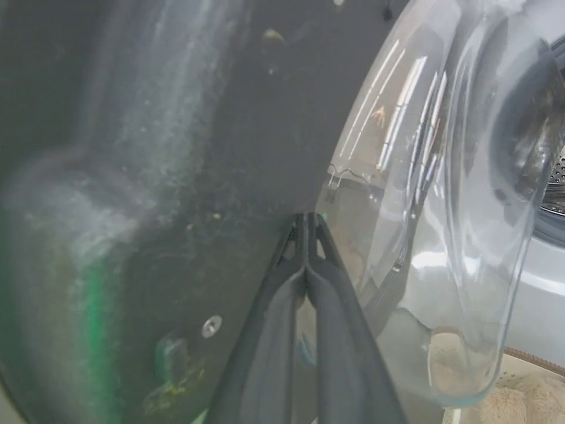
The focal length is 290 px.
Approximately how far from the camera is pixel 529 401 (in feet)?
1.25

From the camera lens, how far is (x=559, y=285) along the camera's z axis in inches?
16.95

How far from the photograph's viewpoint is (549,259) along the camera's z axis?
429mm

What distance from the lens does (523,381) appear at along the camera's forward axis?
1.392 feet

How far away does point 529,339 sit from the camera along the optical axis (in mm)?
502

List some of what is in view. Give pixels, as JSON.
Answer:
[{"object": "washing machine door", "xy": [174, 146]}, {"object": "glass bowl", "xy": [456, 206]}]

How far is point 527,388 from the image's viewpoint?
1.327 ft
